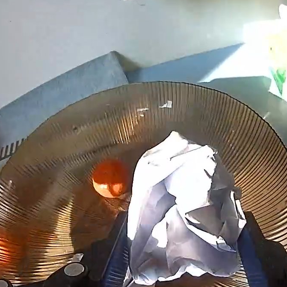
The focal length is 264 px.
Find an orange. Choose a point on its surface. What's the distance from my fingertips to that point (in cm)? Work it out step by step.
Where the fingertips would meet: at (184, 223), depth: about 12.9 cm
Orange: at (109, 178), depth: about 25.6 cm
Forward = object depth - fingertip depth = 25.6 - 12.9 = 12.7 cm
Right of the fingertips: about -7.4 cm
Down from the fingertips: about -0.9 cm
Straight-line distance = sqrt(forward^2 + right^2 + down^2) = sqrt(12.7^2 + (-7.4)^2 + (-0.9)^2) = 14.7 cm
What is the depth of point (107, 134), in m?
0.299
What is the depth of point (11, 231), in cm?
20.6
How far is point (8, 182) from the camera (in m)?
0.225
